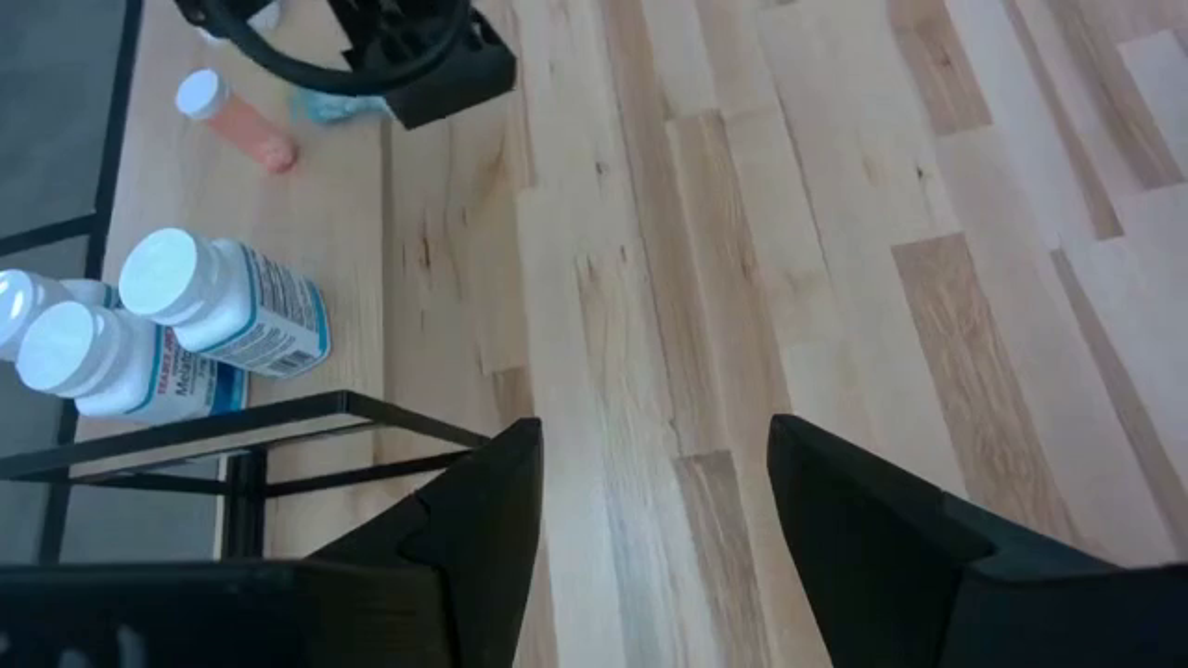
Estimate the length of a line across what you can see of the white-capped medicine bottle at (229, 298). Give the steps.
Physical size ≈ 5.2 cm
Edge pixels: (209, 355), (248, 246)
Apparent size = √((248 - 209)² + (355 - 246)²) = 116 px
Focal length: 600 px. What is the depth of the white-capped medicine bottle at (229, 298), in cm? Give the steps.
Depth = focal length × physical size / apparent size = 600 × 5.2 / 116 = 26.9 cm
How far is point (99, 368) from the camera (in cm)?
24.9
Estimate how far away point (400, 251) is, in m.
0.505
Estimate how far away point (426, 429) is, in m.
0.329
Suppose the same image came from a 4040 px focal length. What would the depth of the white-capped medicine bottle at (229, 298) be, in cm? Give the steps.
Depth = focal length × physical size / apparent size = 4040 × 5.2 / 116 = 181.1 cm
